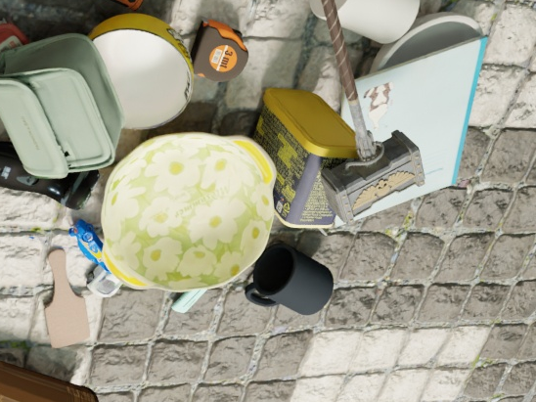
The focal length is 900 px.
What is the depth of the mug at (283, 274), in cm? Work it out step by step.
Opposite edges: (253, 266), (330, 297)
Real span ≈ 10.7 cm
Span in the image = sqrt((330 - 253)^2 + (297 - 266)^2) = 83 px
Distance = focal length * real span / span in the image = 900 * 10.7 / 83 = 116.0 cm
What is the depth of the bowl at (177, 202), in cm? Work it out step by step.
Opposite edges: (100, 211), (274, 211)
Real span ≈ 19.4 cm
Span in the image = 274 - 100 = 174 px
Distance = focal length * real span / span in the image = 900 * 19.4 / 174 = 100.3 cm
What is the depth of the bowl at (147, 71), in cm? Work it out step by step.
Opposite edges: (124, 13), (166, 123)
Real span ≈ 11.7 cm
Span in the image = sqrt((166 - 124)^2 + (123 - 13)^2) = 118 px
Distance = focal length * real span / span in the image = 900 * 11.7 / 118 = 89.2 cm
